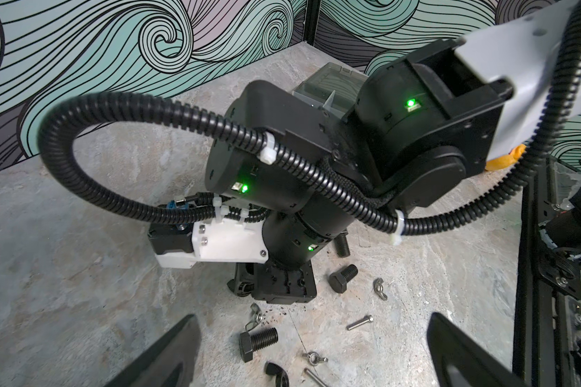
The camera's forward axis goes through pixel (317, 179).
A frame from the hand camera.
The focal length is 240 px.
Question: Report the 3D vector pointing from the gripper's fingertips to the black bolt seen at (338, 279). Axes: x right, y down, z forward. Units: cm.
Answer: (3.1, 6.3, 21.1)

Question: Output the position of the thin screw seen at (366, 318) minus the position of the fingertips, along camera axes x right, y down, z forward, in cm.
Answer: (6.7, 11.0, 20.9)

